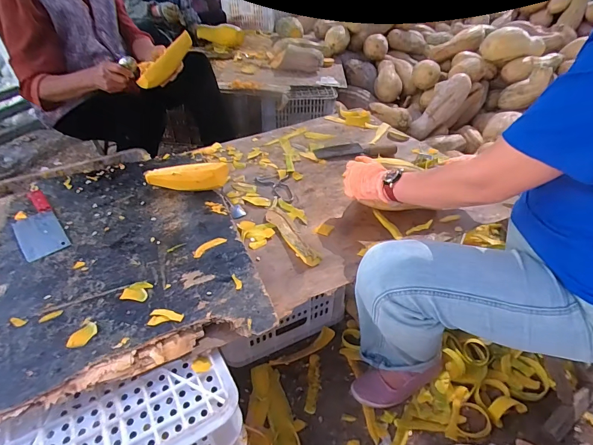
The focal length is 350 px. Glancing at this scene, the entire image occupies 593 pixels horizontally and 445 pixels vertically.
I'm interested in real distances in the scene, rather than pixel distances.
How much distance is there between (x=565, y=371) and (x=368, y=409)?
0.49 meters

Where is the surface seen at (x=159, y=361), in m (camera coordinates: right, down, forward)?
(-0.217, 0.220, 0.561)

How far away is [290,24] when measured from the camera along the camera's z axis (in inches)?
78.93

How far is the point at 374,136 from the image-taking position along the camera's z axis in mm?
1198

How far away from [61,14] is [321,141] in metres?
0.80

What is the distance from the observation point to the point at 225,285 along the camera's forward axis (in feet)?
2.16

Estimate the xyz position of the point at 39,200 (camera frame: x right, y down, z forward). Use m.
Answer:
(-0.610, -0.052, 0.840)

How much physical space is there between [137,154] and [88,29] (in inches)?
14.67

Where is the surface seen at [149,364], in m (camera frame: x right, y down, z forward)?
(-0.231, 0.222, 0.555)

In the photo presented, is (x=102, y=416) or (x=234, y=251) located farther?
(x=234, y=251)

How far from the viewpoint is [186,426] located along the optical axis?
50.9cm

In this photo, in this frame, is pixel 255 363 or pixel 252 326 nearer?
pixel 252 326

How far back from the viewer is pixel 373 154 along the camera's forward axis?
3.523 ft

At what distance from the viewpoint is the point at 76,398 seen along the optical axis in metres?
0.54

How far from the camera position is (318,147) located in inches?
44.39

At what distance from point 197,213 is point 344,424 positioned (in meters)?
0.58

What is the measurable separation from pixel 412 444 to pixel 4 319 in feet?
2.67

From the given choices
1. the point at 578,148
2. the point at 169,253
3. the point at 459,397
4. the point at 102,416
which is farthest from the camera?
the point at 459,397

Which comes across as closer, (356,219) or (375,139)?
(356,219)

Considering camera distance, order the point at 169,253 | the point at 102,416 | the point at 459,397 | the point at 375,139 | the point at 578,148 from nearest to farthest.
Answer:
the point at 578,148
the point at 102,416
the point at 169,253
the point at 459,397
the point at 375,139

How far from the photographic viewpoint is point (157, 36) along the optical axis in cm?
193.3

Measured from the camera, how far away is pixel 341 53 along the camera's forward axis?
6.306 feet

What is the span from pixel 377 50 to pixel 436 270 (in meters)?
1.70
